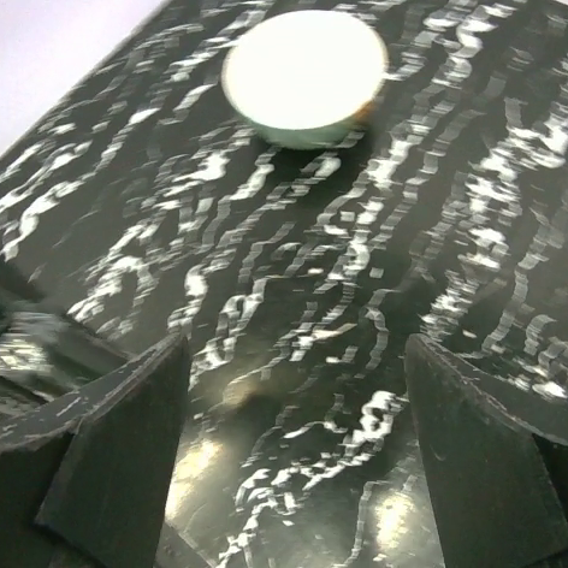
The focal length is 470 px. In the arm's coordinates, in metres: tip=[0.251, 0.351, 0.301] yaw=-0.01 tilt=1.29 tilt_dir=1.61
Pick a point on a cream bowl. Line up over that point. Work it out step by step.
Cream bowl: at (300, 75)
Spot straight below the gripper: (351, 438)
Error right in the picture ≈ -0.034 m
Error up in the picture ≈ 0.379 m
Picture right, in the arm's axes = (cos(yaw), sin(yaw)) = (cos(-0.01), sin(-0.01)) = (1.000, -0.010)
Picture up, in the arm's axes = (-sin(yaw), cos(yaw)) = (0.010, 1.000)
Move = error right · picture right + error up · picture up = -0.034 · (1.000, -0.010) + 0.379 · (0.010, 1.000) = (-0.030, 0.379) m
Target = tip + move = (0.251, 0.351) + (-0.030, 0.379) = (0.221, 0.730) m
Length of the move = √((-0.030)² + 0.379²) = 0.380 m
Lined up before the move (within 0.02 m)? 0.380 ≥ 0.02, so no
